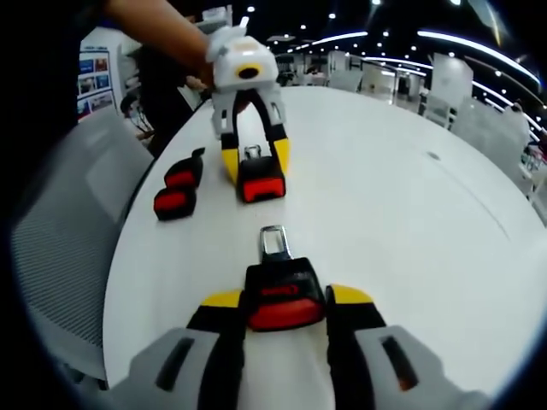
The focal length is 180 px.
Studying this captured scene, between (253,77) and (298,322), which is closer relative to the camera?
(298,322)

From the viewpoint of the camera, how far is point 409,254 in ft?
0.447

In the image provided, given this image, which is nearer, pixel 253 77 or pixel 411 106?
pixel 253 77

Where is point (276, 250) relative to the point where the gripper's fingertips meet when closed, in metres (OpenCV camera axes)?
(-0.006, -0.027, 0.026)

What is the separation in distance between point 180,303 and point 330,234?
0.482 feet

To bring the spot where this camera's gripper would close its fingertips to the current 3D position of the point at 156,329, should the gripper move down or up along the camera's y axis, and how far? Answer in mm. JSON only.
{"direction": "down", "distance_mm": 36}

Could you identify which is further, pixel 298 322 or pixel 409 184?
pixel 409 184

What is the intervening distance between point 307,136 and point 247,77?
0.214 metres

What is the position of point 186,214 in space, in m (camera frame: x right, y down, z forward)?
(-0.107, 0.006, 0.190)

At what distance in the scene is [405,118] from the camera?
1.826ft

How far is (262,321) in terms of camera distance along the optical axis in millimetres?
89

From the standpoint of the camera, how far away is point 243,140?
356 mm

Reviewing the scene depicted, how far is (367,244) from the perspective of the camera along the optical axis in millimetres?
152

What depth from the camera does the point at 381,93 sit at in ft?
13.828

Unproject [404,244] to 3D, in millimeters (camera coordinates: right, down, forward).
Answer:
(125, 35, 146)

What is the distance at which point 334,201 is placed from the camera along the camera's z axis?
19.8 cm

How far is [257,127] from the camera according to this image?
0.418 metres

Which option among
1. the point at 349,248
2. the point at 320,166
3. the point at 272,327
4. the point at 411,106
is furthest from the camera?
the point at 411,106

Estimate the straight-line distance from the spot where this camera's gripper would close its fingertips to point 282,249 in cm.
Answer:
3.8

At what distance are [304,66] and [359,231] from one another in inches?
248.65

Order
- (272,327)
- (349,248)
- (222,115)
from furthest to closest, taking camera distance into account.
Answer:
(222,115) → (349,248) → (272,327)

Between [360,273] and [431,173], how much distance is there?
26.7 centimetres

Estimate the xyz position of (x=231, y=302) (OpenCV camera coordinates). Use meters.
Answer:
(-0.026, 0.050, 0.086)

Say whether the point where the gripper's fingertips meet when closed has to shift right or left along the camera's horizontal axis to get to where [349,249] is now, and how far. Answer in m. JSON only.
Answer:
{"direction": "right", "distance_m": 0.058}

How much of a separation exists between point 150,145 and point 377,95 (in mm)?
6115

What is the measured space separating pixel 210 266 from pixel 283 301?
0.265 ft

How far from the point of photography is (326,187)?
217mm
